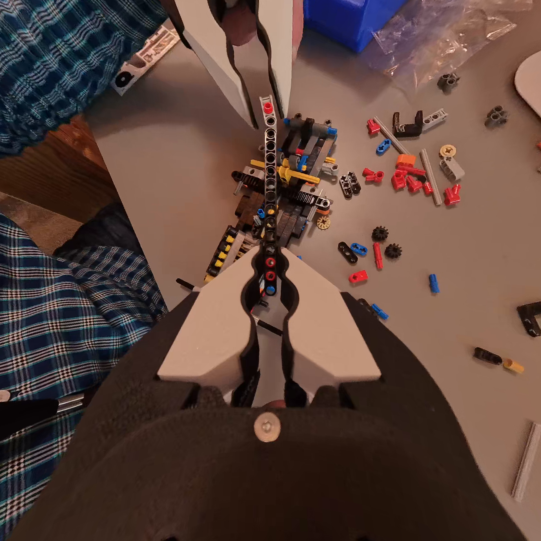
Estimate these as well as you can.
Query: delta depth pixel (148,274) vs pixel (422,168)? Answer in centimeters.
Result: 14.5 centimetres behind.
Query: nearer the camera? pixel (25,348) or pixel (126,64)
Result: Pixel (25,348) is closest.
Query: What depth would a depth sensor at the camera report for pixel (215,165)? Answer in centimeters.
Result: 25.4 centimetres from the camera.
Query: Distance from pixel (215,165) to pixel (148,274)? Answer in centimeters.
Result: The distance is about 20.9 centimetres.
